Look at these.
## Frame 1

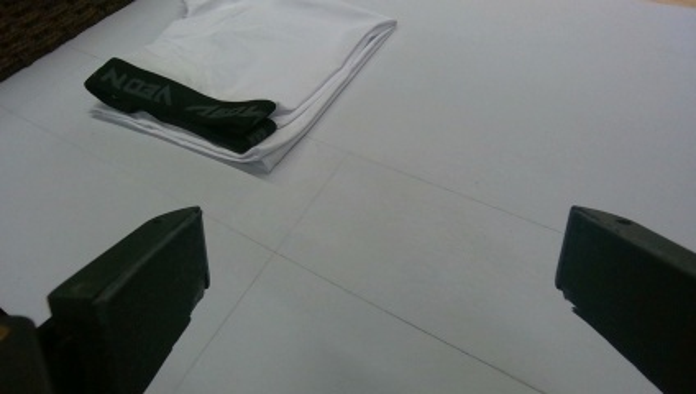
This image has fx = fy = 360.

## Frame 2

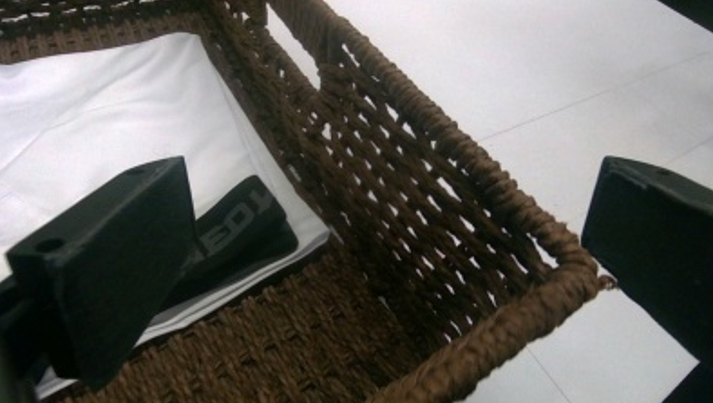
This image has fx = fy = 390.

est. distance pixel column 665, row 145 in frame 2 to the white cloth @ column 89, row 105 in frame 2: 46.5 cm
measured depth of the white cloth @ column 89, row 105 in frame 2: 25.4 cm
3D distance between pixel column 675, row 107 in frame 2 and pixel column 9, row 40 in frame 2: 59.2 cm
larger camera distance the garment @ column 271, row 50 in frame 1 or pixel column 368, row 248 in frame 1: the garment @ column 271, row 50 in frame 1
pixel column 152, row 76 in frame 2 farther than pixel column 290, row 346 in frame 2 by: 7.9 cm
